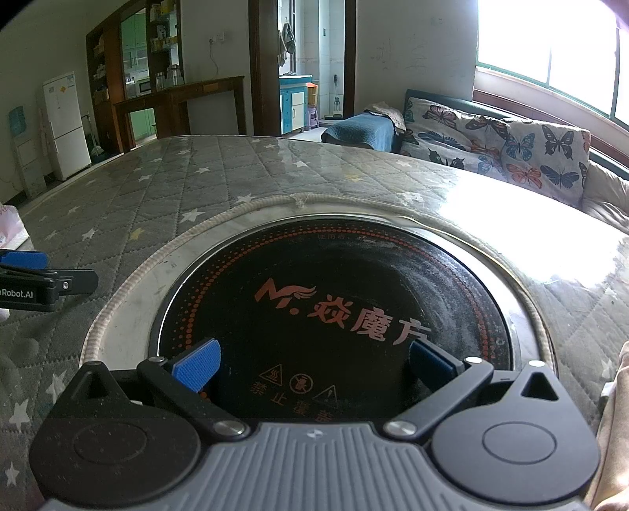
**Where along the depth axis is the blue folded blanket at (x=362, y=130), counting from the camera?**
1110mm.

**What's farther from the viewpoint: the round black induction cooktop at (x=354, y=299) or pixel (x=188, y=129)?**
Probably pixel (x=188, y=129).

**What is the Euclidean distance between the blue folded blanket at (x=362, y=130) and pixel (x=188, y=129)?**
Approximately 2058mm.

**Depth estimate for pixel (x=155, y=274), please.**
It's about 208mm away.

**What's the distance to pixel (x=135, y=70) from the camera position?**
3124mm from the camera.

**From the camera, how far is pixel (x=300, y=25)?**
2979mm, roughly.

